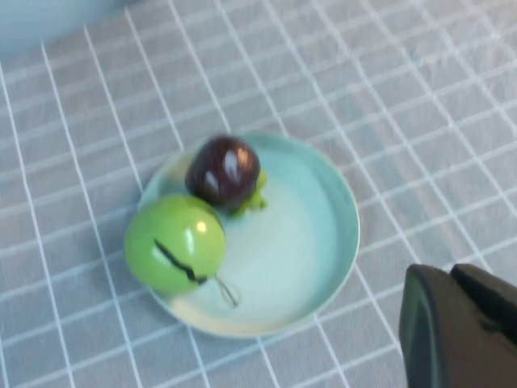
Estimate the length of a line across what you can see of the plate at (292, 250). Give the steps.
Real size: about 18.5 cm
Edge pixels: (222, 336), (322, 155)
Size in the image = sqrt((322 - 222)^2 + (336 - 155)^2) = 207 px
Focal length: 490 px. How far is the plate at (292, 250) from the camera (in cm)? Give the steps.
Distance from the camera = focal length * real size / size in the image = 490 * 18.5 / 207 = 43.8 cm
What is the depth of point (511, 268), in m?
0.411
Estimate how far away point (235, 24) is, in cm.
55.7
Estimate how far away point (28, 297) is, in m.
0.436
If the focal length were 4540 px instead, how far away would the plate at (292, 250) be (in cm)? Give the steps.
Distance from the camera = focal length * real size / size in the image = 4540 * 18.5 / 207 = 405.7 cm
